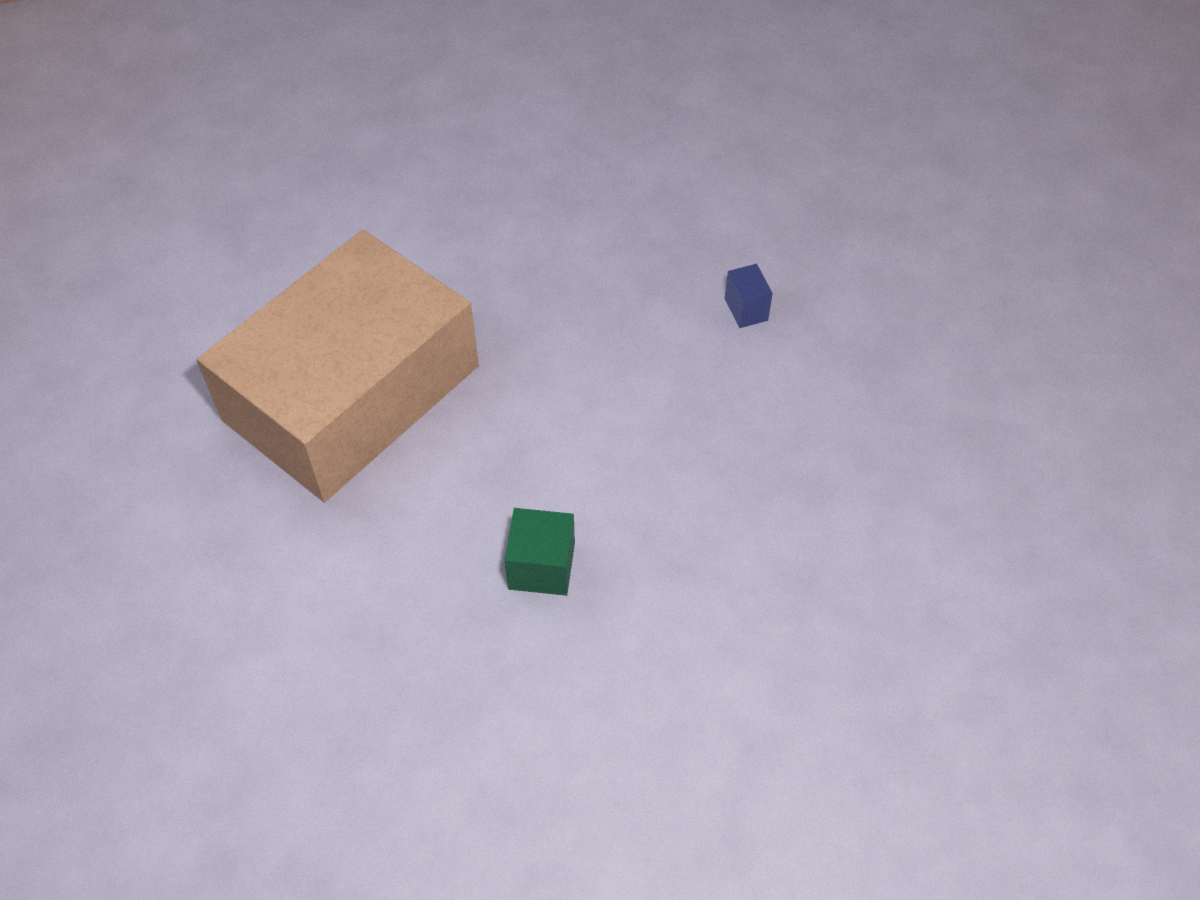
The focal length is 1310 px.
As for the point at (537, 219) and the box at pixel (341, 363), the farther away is the point at (537, 219).
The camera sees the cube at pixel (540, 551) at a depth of 1.076 metres.
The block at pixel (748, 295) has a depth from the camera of 1.242 metres.
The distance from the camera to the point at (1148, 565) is 1.128 metres.
